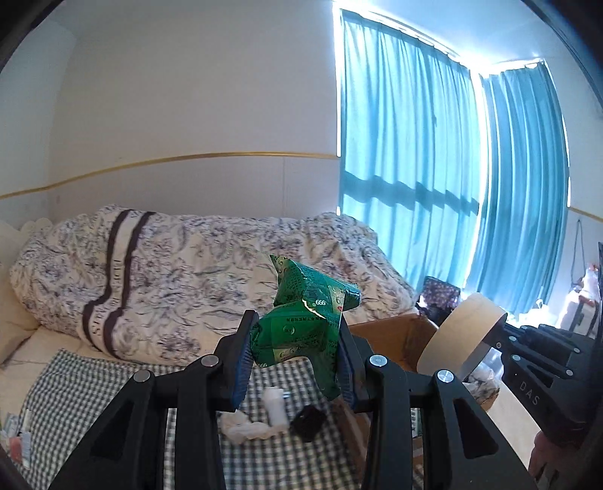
From the look of it, the spot at pixel (464, 251) is 1.8 m from the camera.
The depth of the spot at pixel (312, 95) is 1.1 m.
As the crow flies, the spot at pixel (464, 251) to the spot at pixel (369, 169) is 1.3 m.
